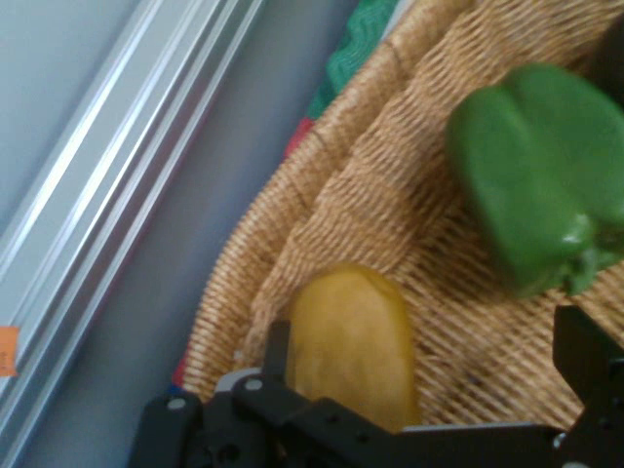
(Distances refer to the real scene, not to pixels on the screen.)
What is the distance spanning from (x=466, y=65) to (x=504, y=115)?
0.054 metres

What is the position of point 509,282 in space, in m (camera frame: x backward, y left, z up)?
(-0.222, -0.074, -0.018)

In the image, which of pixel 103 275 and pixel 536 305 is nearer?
pixel 536 305

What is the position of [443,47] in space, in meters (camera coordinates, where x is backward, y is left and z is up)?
(-0.258, -0.057, 0.081)

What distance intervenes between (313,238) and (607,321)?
13.1cm

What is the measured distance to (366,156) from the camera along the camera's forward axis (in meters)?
0.252

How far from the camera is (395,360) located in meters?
0.214

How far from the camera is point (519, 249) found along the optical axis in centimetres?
20.8

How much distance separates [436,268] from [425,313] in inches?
0.84

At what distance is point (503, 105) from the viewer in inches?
8.84

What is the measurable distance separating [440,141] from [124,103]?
0.232m

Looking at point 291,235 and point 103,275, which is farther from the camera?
point 103,275

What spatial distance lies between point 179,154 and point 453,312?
0.796 feet

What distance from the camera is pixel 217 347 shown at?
21.5 centimetres

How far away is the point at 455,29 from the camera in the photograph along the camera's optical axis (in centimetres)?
25.9

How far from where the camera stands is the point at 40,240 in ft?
1.254

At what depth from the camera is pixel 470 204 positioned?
22.4 centimetres

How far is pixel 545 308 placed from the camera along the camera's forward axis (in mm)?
257

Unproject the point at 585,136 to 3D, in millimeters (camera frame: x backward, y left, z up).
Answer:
(-209, -96, 34)

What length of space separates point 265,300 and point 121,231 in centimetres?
20.6

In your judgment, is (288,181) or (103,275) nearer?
(288,181)
